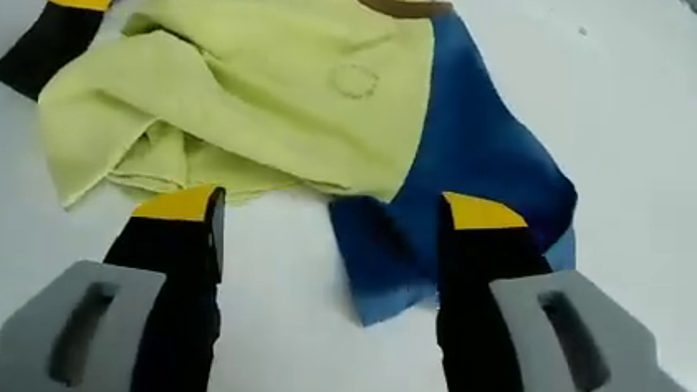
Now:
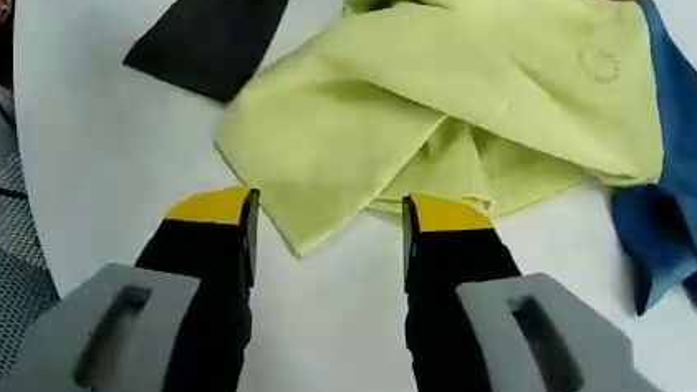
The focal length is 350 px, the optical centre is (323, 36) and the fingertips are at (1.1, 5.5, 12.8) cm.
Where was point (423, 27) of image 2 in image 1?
[147, 51]
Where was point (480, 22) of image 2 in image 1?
[217, 46]
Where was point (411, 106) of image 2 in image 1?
[136, 110]
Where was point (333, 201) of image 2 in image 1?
[84, 171]
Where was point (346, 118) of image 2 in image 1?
[97, 115]
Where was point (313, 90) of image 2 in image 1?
[81, 94]
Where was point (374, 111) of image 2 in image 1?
[114, 112]
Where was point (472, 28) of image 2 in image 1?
[205, 52]
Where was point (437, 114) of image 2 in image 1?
[151, 118]
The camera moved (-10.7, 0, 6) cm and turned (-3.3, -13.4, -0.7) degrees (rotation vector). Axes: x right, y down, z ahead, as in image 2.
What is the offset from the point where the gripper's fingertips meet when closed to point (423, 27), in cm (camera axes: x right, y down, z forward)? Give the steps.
Match in image 1: (147, 51)
Lens distortion: too large to triangulate
Depth by eye ≈ 15.3 cm
Right of the camera = (x - centre x) * depth / focal length = (423 - 323) * 15.3 / 350 = 4.4 cm
Down from the camera = (y - centre y) * depth / focal length = (27 - 36) * 15.3 / 350 = -0.4 cm
Offset = (right, down, depth) - fingertips = (4.4, -0.4, 15.3) - (1.1, 5.5, 12.8) = (3.3, -5.9, 2.5) cm
Is that point where the fingertips would close? no
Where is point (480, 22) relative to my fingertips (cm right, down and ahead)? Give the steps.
Match in image 1: (217, 46)
Lens distortion: too large to triangulate
Depth by eye ≈ 18.4 cm
Right of the camera ≈ 8.9 cm
Down from the camera ≈ -0.8 cm
Offset = (right, down, depth) - fingertips = (8.9, -0.8, 18.4) - (1.1, 5.5, 12.8) = (7.8, -6.3, 5.6) cm
Is that point where the fingertips would close? no
